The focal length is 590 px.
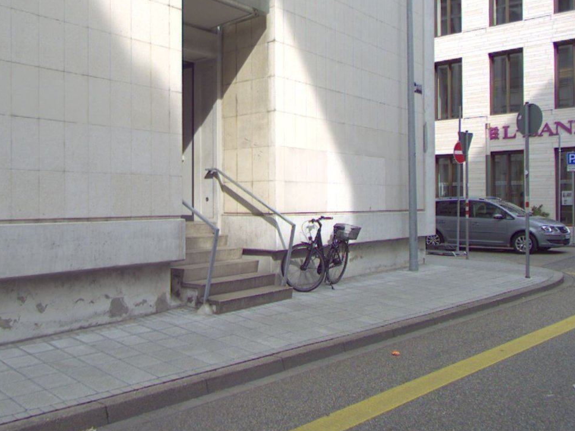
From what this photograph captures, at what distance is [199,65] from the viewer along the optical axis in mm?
9617

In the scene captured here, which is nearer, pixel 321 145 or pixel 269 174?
pixel 269 174

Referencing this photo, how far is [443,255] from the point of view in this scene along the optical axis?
16185 mm

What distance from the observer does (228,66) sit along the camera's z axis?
936 cm

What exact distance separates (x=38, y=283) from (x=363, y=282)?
584 centimetres

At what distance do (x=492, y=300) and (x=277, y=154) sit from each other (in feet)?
12.4

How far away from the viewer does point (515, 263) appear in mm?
14374

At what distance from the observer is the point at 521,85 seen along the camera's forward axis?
31442mm

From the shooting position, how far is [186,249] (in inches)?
285

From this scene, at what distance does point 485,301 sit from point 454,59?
20761 mm

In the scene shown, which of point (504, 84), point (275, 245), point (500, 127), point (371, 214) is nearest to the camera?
point (275, 245)

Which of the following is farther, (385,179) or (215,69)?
(385,179)

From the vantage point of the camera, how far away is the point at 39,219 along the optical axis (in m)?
5.59

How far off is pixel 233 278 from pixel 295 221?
1800 mm

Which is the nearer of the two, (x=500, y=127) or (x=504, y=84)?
(x=500, y=127)

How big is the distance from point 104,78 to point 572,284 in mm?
9147

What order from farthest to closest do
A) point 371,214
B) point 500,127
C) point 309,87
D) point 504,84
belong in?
point 504,84
point 500,127
point 371,214
point 309,87

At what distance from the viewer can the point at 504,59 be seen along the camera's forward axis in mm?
28036

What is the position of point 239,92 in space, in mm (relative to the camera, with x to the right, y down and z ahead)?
(-754, -1859, 9233)

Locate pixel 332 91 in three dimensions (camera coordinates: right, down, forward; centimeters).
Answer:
(73, -200, 1010)

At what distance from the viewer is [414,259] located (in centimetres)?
1227

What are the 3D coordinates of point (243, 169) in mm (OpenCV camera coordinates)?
(-705, -695, 9252)

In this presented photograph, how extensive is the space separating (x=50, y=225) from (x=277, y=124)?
164 inches
